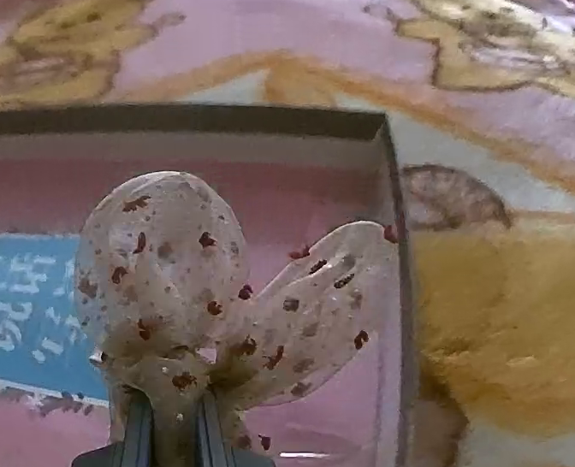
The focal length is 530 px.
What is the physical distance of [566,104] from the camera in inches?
13.25

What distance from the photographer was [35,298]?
0.708ft

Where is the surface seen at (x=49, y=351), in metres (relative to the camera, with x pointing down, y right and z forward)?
(0.049, -0.098, 0.199)

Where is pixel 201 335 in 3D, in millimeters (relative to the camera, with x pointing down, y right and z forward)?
(25, -21, 127)

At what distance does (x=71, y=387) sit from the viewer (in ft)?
0.620

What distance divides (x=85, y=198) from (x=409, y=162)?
17.8 cm

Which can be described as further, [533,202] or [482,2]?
[482,2]

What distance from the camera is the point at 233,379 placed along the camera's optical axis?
0.126 meters

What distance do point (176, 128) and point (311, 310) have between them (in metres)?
0.171

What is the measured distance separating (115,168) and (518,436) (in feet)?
0.786

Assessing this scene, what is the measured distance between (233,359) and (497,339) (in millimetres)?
137

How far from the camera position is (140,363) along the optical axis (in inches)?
4.77

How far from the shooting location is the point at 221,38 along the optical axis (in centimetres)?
38.9

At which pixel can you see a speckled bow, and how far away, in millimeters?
(178, 266), 130 millimeters

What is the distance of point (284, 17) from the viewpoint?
0.411m

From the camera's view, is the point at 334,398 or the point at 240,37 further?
the point at 240,37

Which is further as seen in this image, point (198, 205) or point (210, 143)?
point (210, 143)

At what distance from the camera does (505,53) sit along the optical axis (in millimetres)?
381
